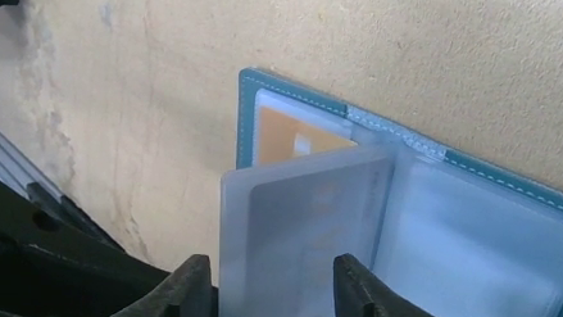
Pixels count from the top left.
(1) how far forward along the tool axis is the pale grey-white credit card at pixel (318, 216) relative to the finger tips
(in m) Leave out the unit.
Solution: 0.019
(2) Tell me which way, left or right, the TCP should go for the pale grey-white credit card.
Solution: right
